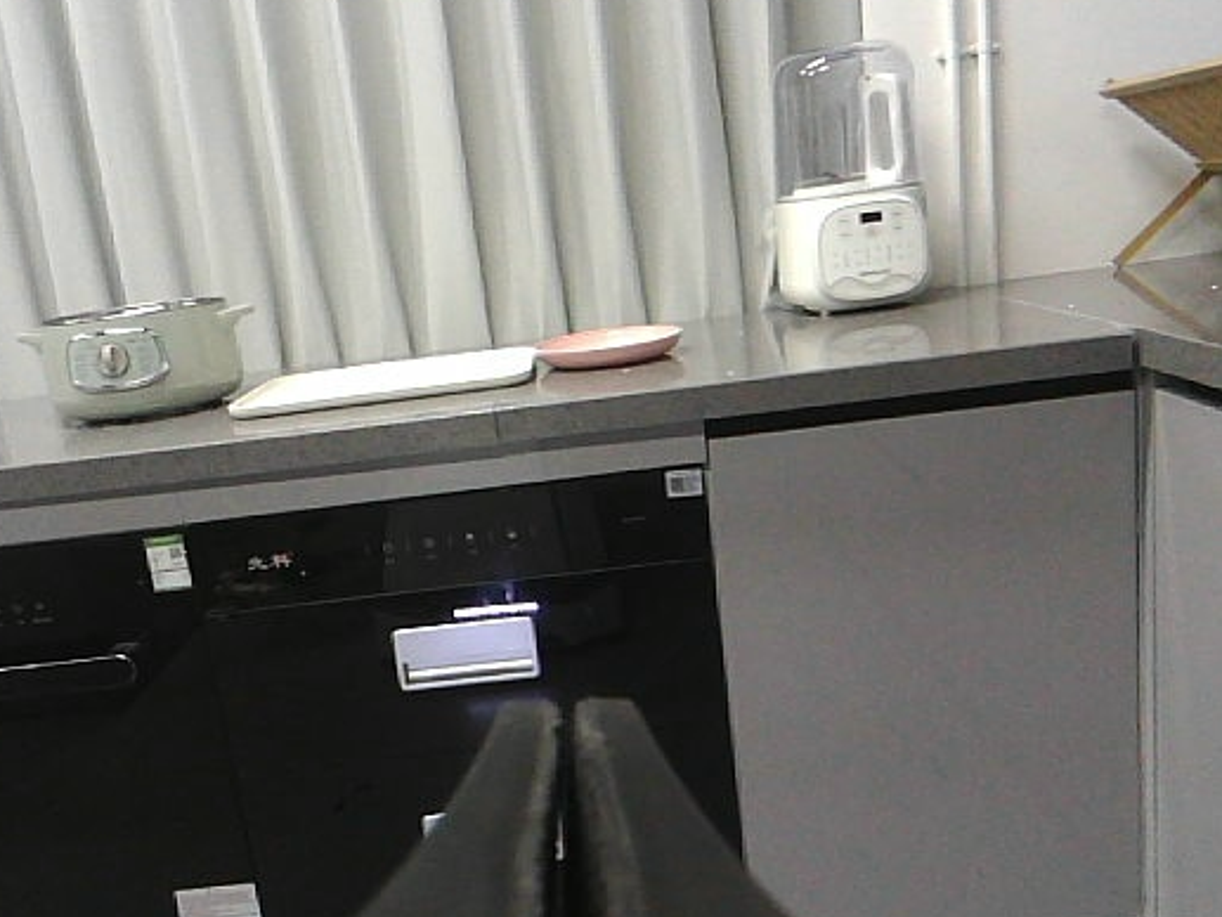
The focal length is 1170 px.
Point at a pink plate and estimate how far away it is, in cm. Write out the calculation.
Pixel: (608, 343)
Edge pixels: (537, 353), (676, 341)
Size in the image = √((676 − 537)² + (353 − 341)²) = 140 px
Physical size ≈ 18.0 cm
Distance = focal length × physical size / size in the image = 1170 × 18.0 / 140 = 150.4 cm
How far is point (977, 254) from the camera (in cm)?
184.0
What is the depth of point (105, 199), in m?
1.886
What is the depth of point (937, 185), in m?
1.814
